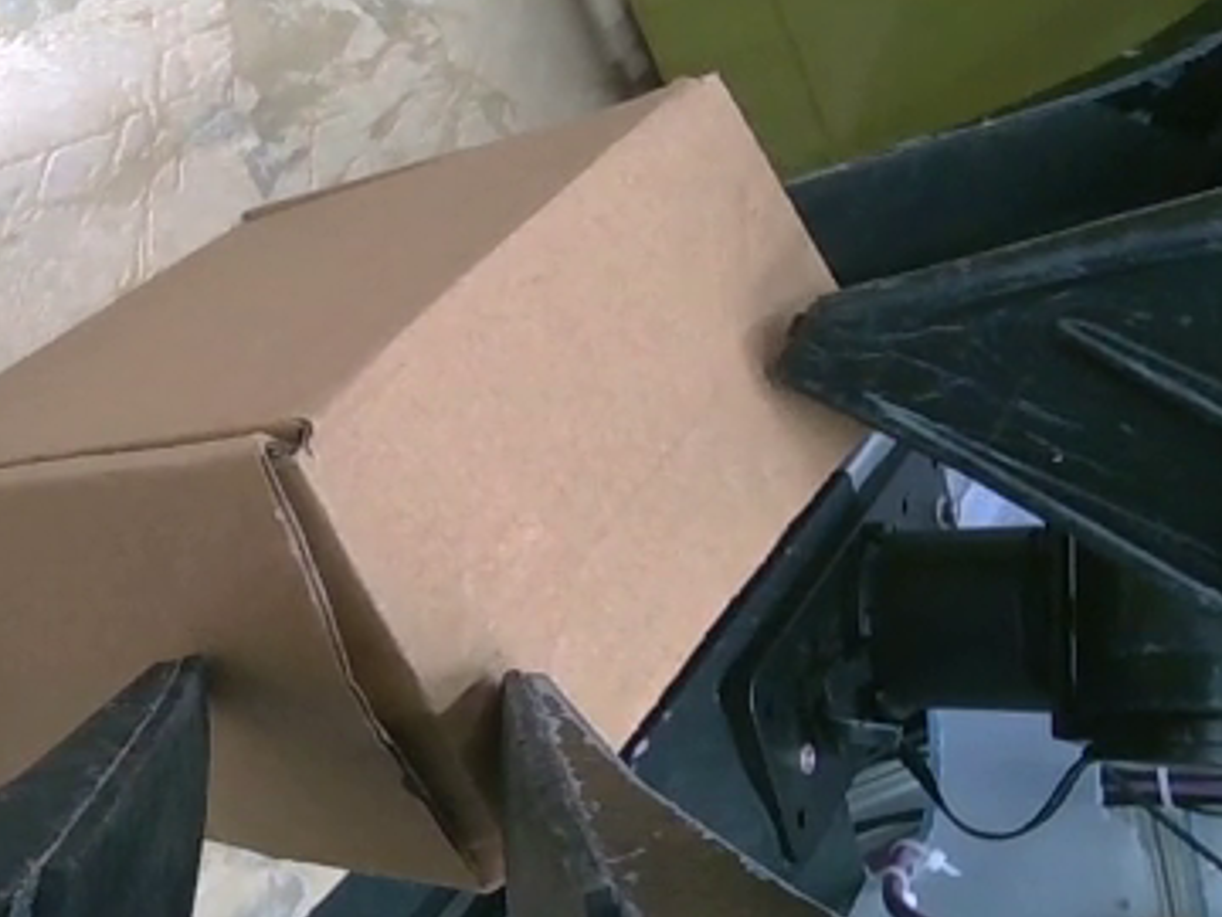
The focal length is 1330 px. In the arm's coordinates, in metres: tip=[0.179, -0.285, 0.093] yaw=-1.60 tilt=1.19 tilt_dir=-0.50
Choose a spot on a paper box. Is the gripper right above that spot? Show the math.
Paper box: pixel (334, 470)
Going straight down, the gripper lands at: (349, 698)
Error right in the picture: about -0.015 m
Error up in the picture: about 0.023 m
Picture right, in the arm's axes = (cos(yaw), sin(yaw)) = (cos(-1.60), sin(-1.60)) = (-0.029, -1.000)
Picture up, in the arm's axes = (-sin(yaw), cos(yaw)) = (1.000, -0.029)
Move = error right * picture right + error up * picture up = -0.015 * (-0.029, -1.000) + 0.023 * (1.000, -0.029) = (0.023, 0.014) m
Target = tip + move = (0.179, -0.285) + (0.023, 0.014) = (0.202, -0.271) m
Length of the move = sqrt(0.023^2 + 0.014^2) = 0.027 m
Lined up (within 0.02 m)? 0.027 >= 0.02, so no
